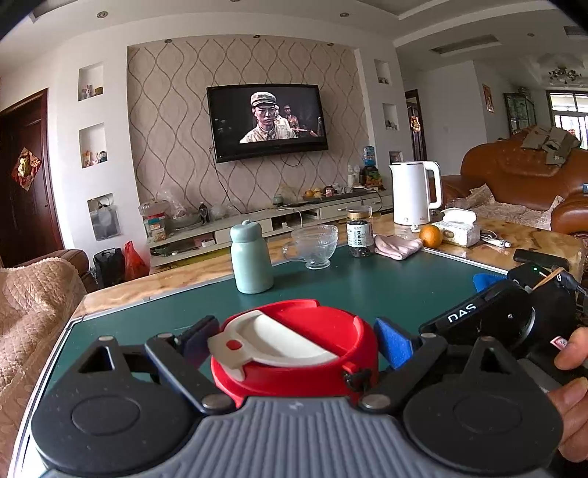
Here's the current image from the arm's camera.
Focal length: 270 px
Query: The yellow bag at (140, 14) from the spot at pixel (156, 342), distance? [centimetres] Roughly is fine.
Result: not found
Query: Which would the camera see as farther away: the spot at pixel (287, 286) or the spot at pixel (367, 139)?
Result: the spot at pixel (367, 139)
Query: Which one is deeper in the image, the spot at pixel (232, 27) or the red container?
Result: the spot at pixel (232, 27)
